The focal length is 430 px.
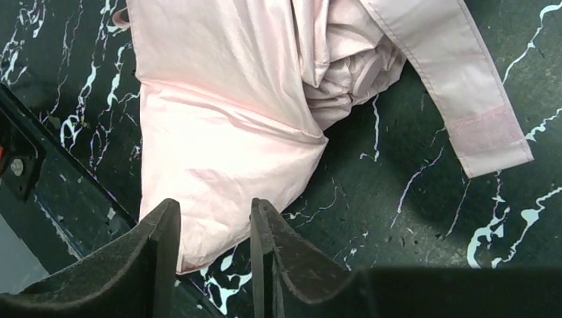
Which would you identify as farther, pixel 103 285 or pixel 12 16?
pixel 12 16

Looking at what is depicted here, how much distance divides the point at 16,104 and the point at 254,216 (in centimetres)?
42.7

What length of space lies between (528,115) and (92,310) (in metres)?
0.222

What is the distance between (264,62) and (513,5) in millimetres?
128

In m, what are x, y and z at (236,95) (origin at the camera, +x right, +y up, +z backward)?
(-0.024, 0.034, -0.226)

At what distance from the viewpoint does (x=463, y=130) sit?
221 mm

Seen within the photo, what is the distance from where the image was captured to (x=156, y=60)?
245 mm

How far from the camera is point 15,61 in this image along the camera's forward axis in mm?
441

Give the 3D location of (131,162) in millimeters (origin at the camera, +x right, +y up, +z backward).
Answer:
(-128, -3, -357)

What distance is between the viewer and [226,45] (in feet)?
0.674

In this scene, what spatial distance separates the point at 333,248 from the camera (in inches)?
10.73

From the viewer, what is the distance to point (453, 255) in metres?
0.239

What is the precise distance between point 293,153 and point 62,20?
0.305m

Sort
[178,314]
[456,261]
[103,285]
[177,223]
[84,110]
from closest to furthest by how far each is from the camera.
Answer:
[103,285] < [177,223] < [456,261] < [178,314] < [84,110]

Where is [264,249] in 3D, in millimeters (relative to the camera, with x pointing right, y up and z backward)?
(-4, -22, -104)

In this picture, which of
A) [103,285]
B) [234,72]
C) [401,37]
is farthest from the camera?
[234,72]

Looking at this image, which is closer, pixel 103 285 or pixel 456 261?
pixel 103 285

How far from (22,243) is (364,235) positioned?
0.386 metres

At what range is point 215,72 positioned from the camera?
0.223m

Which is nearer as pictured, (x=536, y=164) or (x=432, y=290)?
(x=432, y=290)

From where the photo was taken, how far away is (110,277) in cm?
7.6

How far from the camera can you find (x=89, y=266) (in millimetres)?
82

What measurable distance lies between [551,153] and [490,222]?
0.142 feet
